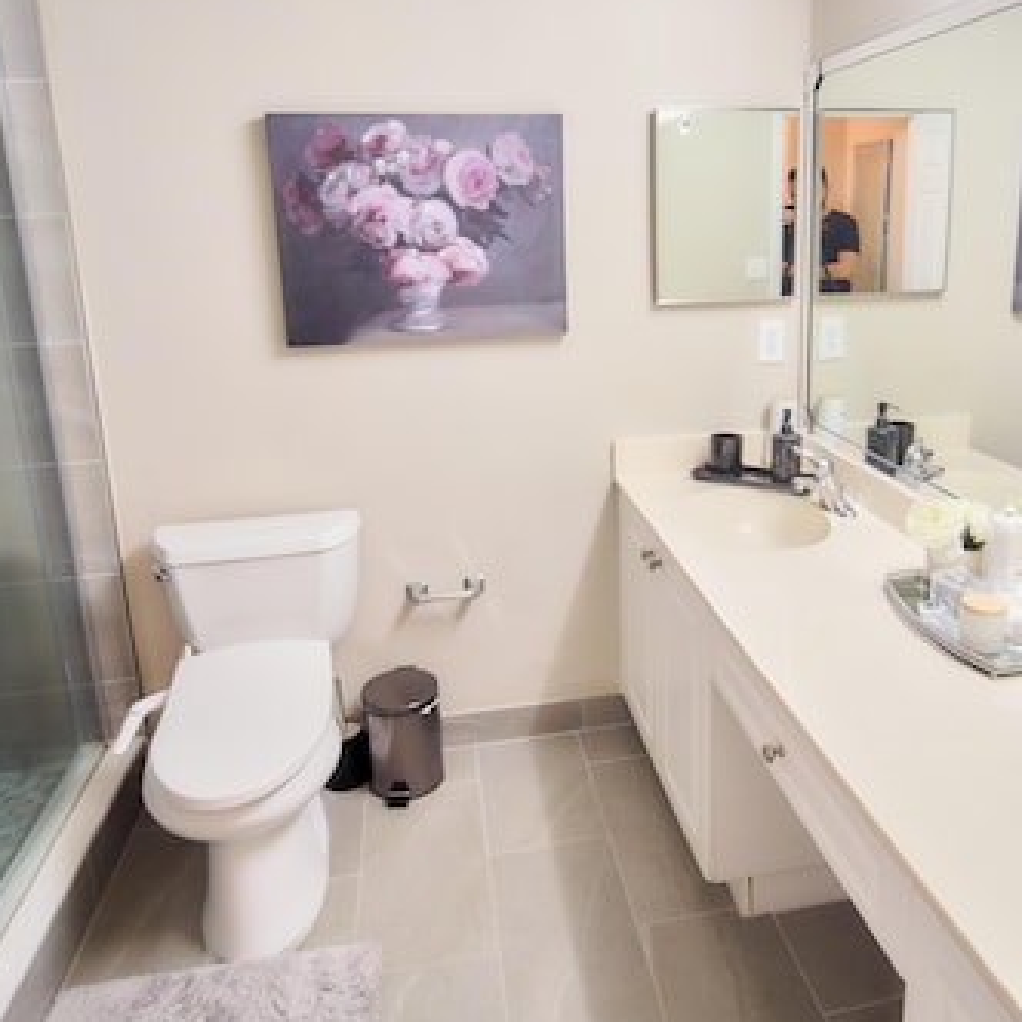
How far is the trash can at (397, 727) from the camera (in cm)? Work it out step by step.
Opposite edges: (394, 667), (408, 803)
Real size ≈ 36.3 cm
Apparent size = √((408 - 394)² + (803 - 667)²) = 137 px
Focal length ≈ 840 px
Distance from the camera = focal length × real size / apparent size = 840 × 36.3 / 137 = 222.6 cm
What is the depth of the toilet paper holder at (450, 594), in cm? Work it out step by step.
Opposite edges: (405, 596), (486, 587)
Real size ≈ 23.0 cm
Apparent size = √((486 - 405)² + (596 - 587)²) = 81 px
Distance from the camera = focal length × real size / apparent size = 840 × 23.0 / 81 = 238.5 cm
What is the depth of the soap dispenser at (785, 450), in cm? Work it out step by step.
Opposite edges: (785, 406), (785, 485)
Real size ≈ 21.4 cm
Apparent size = 485 - 406 = 79 px
Distance from the camera = focal length × real size / apparent size = 840 × 21.4 / 79 = 227.5 cm
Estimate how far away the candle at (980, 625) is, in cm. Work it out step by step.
Opposite edges: (984, 591), (984, 653)
Real size ≈ 10.0 cm
Apparent size = 653 - 591 = 62 px
Distance from the camera = focal length × real size / apparent size = 840 × 10.0 / 62 = 135.5 cm
